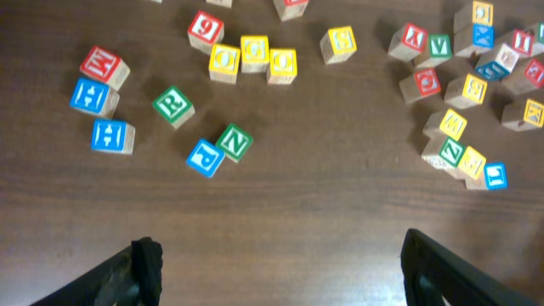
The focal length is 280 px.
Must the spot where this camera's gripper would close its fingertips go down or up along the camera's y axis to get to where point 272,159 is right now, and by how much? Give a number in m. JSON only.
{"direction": "up", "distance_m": 0.027}

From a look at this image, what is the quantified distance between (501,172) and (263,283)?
1.066 ft

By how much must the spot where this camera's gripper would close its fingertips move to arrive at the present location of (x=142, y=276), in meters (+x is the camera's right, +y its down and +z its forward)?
(-0.042, 0.007, -0.004)

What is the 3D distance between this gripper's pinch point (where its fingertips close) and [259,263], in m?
0.24

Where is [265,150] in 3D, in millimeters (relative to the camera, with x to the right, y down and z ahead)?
(-8, -4, 329)

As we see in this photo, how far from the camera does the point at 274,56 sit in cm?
30.9

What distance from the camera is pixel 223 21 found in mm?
335

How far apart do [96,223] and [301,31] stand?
0.33 m

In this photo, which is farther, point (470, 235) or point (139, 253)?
point (470, 235)

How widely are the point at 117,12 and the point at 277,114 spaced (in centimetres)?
21.9

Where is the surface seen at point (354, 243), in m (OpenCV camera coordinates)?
(0.101, 0.110, 0.336)

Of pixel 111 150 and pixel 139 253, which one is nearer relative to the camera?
pixel 139 253

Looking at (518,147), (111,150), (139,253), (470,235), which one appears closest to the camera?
(139,253)

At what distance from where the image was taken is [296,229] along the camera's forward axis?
32.6cm

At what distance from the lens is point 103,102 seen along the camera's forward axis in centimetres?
27.5

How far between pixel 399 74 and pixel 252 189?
24.8 cm

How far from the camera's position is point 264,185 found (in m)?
0.33

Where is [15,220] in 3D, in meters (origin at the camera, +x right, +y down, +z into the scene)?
(-0.262, 0.068, 0.280)

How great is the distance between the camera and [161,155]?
0.31 m

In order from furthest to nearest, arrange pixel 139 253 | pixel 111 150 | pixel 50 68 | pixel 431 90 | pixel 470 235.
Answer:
pixel 470 235 > pixel 431 90 > pixel 50 68 > pixel 111 150 > pixel 139 253

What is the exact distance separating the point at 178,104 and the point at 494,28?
457mm

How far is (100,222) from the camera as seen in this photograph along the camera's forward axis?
292mm

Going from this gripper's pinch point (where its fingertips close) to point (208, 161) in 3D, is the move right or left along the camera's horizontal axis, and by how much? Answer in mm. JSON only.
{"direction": "left", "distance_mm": 65}

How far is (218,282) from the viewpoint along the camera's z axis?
0.31 m

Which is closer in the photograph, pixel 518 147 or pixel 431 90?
pixel 431 90

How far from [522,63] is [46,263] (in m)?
0.63

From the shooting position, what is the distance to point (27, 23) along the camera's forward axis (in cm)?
29.9
